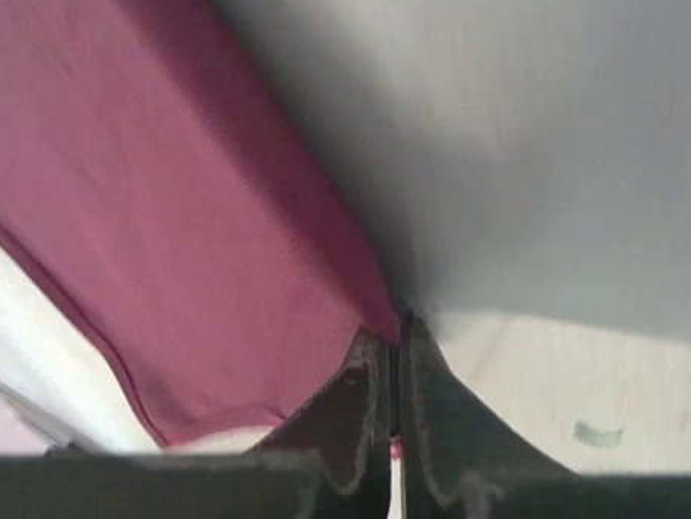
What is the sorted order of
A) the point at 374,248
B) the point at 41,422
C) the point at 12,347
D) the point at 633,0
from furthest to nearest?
the point at 41,422 > the point at 12,347 > the point at 374,248 > the point at 633,0

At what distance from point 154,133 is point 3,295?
0.34 meters

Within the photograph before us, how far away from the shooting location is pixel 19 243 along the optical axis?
0.30 metres

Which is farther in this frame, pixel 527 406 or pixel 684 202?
pixel 527 406

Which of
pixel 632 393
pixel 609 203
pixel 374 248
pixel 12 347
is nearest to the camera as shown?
pixel 609 203

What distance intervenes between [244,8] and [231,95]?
17 mm

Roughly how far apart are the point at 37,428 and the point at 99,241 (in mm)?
666

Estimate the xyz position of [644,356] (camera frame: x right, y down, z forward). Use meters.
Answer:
(0.057, 0.018, 0.120)

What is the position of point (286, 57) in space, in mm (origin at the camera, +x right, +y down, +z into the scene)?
(-11, -40, 132)

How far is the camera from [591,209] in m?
0.11

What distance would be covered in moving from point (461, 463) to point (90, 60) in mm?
136

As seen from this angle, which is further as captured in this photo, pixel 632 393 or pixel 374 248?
pixel 374 248

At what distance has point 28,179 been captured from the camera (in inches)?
9.57

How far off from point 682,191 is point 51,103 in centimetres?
17.0

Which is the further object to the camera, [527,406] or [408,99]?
[527,406]

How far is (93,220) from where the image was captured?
0.751 ft

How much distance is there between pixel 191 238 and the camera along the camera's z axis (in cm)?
19.0

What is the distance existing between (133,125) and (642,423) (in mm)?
139

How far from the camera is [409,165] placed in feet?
0.42

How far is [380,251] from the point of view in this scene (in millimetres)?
152

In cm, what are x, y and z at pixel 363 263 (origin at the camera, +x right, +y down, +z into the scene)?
(0.4, 0.1, 14.7)

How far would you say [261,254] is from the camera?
169 millimetres

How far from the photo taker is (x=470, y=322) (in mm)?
148
